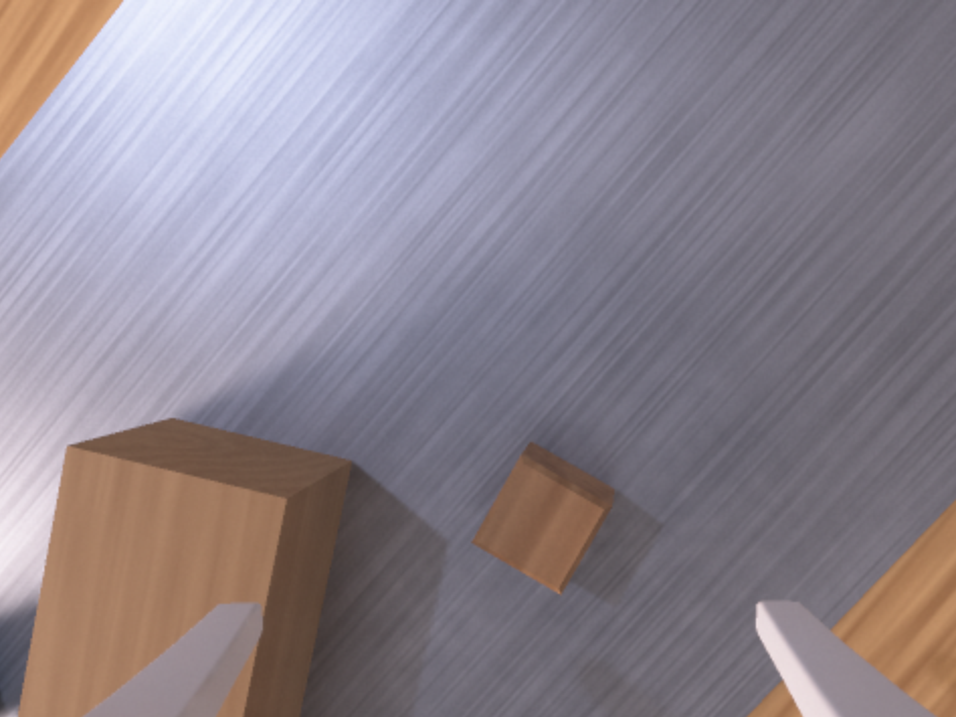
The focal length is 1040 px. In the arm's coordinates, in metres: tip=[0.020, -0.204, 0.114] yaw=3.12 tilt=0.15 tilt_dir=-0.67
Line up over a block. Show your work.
Block: pixel (544, 518)
Going straight down, the gripper lands at: (546, 524)
Gap right in the image: about -0.001 m
Gap up in the image: about 0.002 m
Image right, in the arm's axes = (cos(yaw), sin(yaw)) = (cos(3.12), sin(3.12)) = (-1.000, 0.022)
Image up, in the arm's axes = (-sin(yaw), cos(yaw)) = (-0.022, -1.000)
Move = gap right * image right + gap up * image up = -0.001 * (-1.000, 0.022) + 0.002 * (-0.022, -1.000) = (0.001, -0.002) m
Target = tip + move = (0.020, -0.204) + (0.001, -0.002) = (0.021, -0.206) m
Distance to move = sqrt(0.001^2 + (-0.002)^2) = 0.002 m
Already lined up (within 0.02 m)? 0.002 < 0.02, so yes
